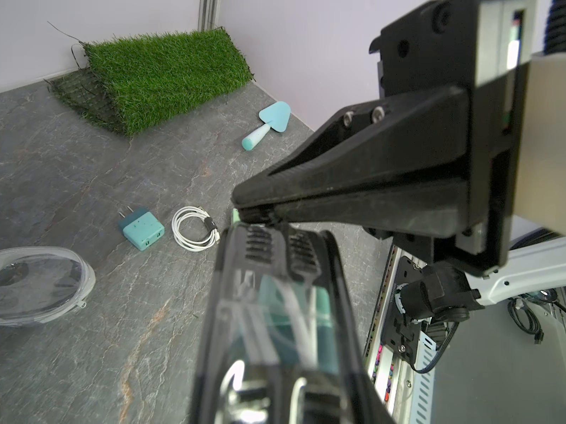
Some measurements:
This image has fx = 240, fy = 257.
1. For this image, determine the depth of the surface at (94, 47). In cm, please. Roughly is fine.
43
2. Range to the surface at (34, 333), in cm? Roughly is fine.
27
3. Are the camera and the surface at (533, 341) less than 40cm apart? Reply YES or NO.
NO.
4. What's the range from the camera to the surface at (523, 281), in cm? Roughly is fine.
30
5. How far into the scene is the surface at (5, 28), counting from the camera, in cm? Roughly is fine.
36
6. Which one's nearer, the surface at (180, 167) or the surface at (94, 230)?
surface at (94, 230)
